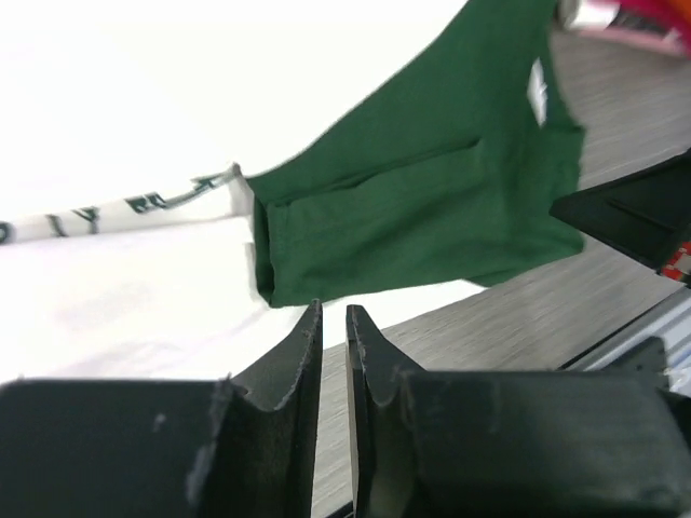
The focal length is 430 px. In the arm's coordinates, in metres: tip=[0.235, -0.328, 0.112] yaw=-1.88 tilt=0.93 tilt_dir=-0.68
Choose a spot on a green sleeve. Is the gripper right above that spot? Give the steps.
Green sleeve: at (432, 205)
Where the gripper would land: (259, 288)
Gap right in the picture ≈ 0.117 m
Gap up in the picture ≈ 0.052 m
Picture right, in the arm's axes = (cos(yaw), sin(yaw)) = (cos(-1.88), sin(-1.88)) = (-0.304, -0.953)
Picture up, in the arm's axes = (-sin(yaw), cos(yaw)) = (0.953, -0.304)
Move = gap right × picture right + gap up × picture up = 0.117 × (-0.304, -0.953) + 0.052 × (0.953, -0.304) = (0.014, -0.127) m
Target = tip + move = (0.235, -0.328) + (0.014, -0.127) = (0.249, -0.455) m
Length of the move = √(0.014² + (-0.127)²) = 0.128 m
Lined up (within 0.02 m)? 0.128 ≥ 0.02, so no
